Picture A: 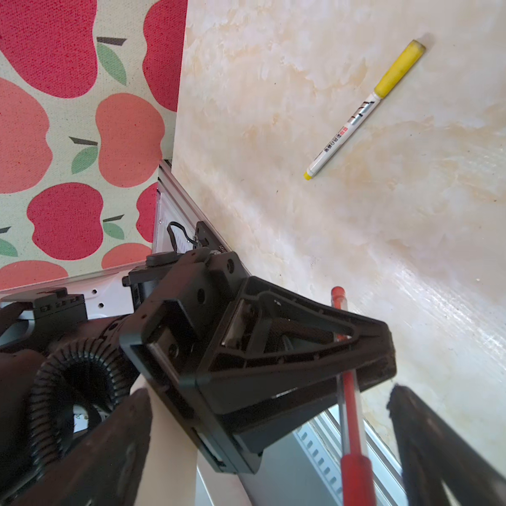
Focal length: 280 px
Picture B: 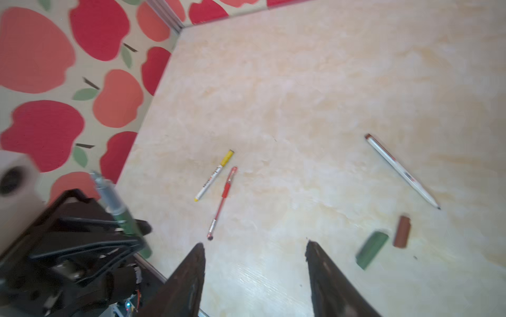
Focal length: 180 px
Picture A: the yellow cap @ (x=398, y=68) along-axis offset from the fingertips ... 19 centimeters
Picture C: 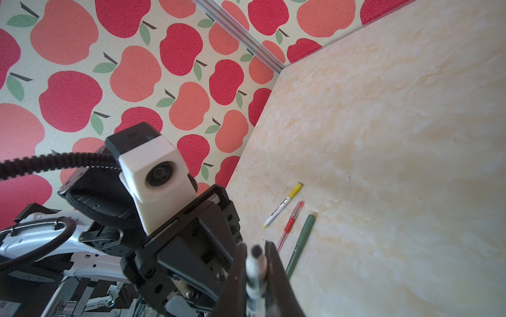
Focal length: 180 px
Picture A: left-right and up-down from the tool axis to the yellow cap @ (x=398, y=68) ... 10 centimeters right, then 10 centimeters up
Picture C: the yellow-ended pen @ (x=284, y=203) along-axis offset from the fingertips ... 25 centimeters
